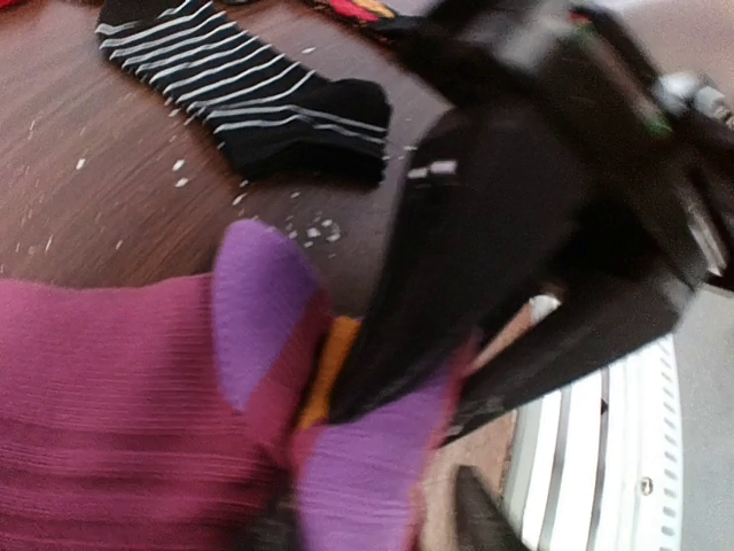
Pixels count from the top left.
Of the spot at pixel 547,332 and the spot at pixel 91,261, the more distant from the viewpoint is the spot at pixel 91,261.
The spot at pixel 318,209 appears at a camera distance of 15.1 centimeters.
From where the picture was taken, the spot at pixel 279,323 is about 9.5 centimeters away.
